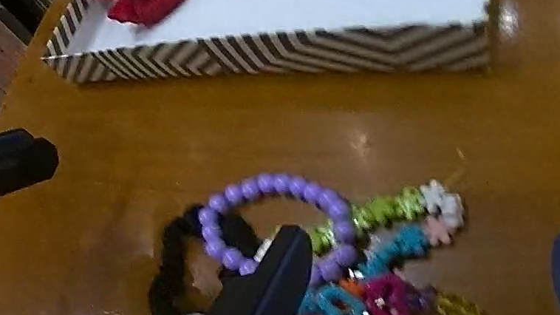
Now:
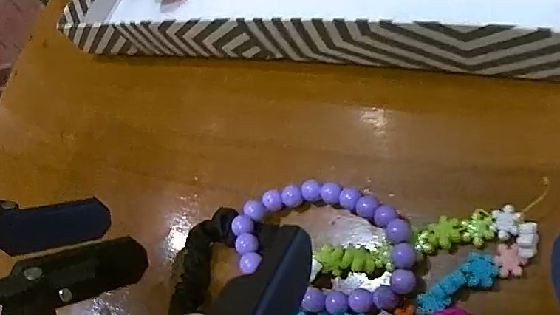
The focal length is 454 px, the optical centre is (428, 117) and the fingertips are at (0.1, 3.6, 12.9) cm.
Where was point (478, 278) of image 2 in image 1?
[409, 247]
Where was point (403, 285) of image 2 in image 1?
[345, 258]
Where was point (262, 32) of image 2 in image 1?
[220, 50]
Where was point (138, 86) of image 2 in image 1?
[116, 108]
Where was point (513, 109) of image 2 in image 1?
[438, 98]
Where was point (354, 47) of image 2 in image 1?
[299, 57]
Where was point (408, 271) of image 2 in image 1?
[349, 245]
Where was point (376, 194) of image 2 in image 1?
[319, 180]
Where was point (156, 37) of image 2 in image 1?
[130, 62]
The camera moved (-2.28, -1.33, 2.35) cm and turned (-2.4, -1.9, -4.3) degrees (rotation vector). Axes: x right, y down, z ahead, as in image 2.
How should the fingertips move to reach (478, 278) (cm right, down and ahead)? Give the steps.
In image 1: (409, 247)
Lens distortion: small
With the camera's turn undone = (409, 247) rotated by (2.4, 1.9, 4.3) degrees = (415, 225)
Disparity in x = 415 - 478 = -63 px
Pixels from centre = 415 - 428 = -13 px
Depth = (focal length * move right - pixels from centre * move ahead) / disparity = (454 * (-2.28) - (-13) * 2.35) / (-63) = (-1035.12 - (-30.55)) / (-63) = -1004.57 / (-63) = 15.9 cm
Right of the camera: about 1.9 cm
Down from the camera: about 6.0 cm
From the fingertips = (right, down, depth) - fingertips = (1.9, 6.0, 15.9) - (0.1, 3.6, 12.9) = (1.8, 2.4, 3.0) cm
Would the fingertips close on that exact spot? no
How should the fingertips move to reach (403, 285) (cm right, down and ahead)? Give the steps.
In image 1: (345, 258)
Lens distortion: small
With the camera's turn undone = (345, 258) rotated by (2.4, 1.9, 4.3) degrees = (352, 231)
Disparity in y = 231 - 285 = -54 px
Pixels from centre = 231 - 117 = 114 px
Depth = (focal length * move down - pixels from centre * move ahead) / disparity = (454 * (-1.33) - 114 * 2.35) / (-54) = (-603.82 - 267.9) / (-54) = -871.72 / (-54) = 16.1 cm
Right of the camera: about -0.9 cm
Down from the camera: about 6.3 cm
From the fingertips = (right, down, depth) - fingertips = (-0.9, 6.3, 16.1) - (0.1, 3.6, 12.9) = (-1.0, 2.7, 3.2) cm
Would the fingertips close on that exact spot? no
